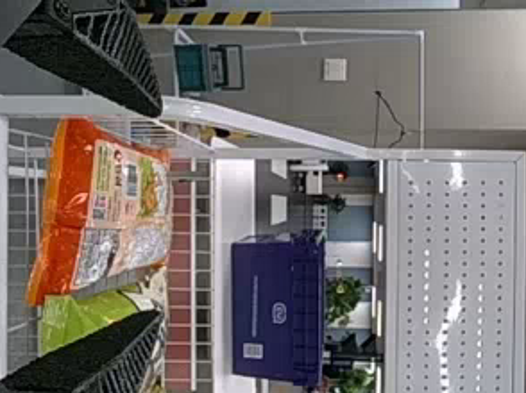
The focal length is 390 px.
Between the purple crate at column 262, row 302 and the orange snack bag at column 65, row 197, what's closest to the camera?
the orange snack bag
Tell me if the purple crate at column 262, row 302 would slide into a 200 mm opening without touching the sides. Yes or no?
no
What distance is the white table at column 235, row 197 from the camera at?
147.8 cm
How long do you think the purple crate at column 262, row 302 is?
51.9 cm
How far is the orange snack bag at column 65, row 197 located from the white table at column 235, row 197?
116.4 cm
